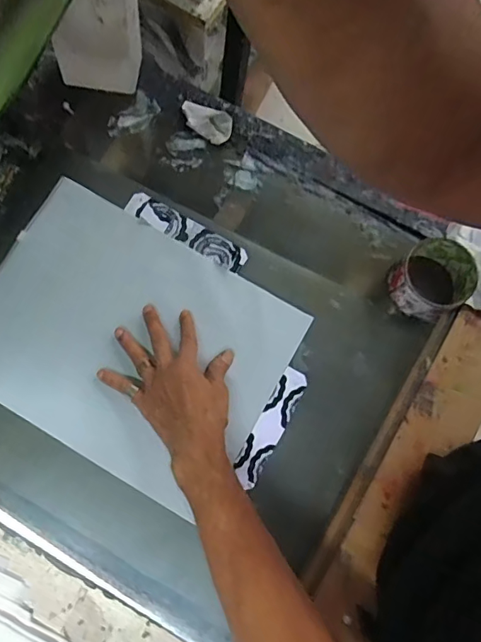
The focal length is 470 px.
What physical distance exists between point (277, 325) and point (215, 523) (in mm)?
244

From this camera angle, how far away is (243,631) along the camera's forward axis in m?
0.35

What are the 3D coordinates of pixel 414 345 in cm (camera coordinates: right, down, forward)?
(20.3, 3.1, 59.1)

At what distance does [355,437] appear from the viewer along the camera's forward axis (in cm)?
56.2

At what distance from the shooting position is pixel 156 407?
47.6 cm

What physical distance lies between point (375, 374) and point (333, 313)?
3.36 inches

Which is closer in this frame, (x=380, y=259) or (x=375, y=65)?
(x=375, y=65)

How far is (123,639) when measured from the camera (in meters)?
0.45

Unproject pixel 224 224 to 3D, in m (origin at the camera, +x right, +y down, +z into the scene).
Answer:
(-0.023, -0.123, 0.625)

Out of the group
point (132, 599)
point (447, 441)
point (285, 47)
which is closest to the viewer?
point (285, 47)

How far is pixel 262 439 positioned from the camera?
527 mm

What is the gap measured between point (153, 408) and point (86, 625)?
0.23 metres

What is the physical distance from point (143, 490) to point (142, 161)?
1.317ft

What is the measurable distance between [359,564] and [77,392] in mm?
357

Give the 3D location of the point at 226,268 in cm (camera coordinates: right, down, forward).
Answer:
(-1.9, -6.1, 57.3)

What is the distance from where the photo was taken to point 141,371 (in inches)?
20.06

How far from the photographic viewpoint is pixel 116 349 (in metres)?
0.54

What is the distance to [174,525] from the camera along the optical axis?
1.615ft

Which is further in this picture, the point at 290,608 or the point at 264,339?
the point at 264,339

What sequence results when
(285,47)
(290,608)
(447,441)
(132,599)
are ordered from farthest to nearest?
(447,441) > (132,599) > (290,608) > (285,47)

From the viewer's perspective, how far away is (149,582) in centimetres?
47.5

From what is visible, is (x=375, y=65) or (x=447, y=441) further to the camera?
(x=447, y=441)

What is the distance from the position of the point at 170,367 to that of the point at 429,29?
13.82 inches
